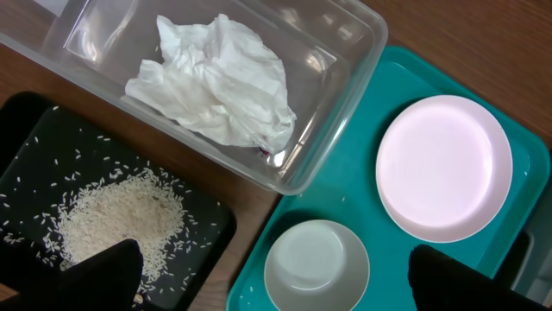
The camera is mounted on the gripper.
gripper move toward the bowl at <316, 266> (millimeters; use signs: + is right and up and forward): (+52, -211, +188)
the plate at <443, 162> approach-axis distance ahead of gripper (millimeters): 261
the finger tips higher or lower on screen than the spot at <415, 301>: higher
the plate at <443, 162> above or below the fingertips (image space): above
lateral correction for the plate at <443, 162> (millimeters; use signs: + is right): +224
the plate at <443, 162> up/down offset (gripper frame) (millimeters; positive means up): -100
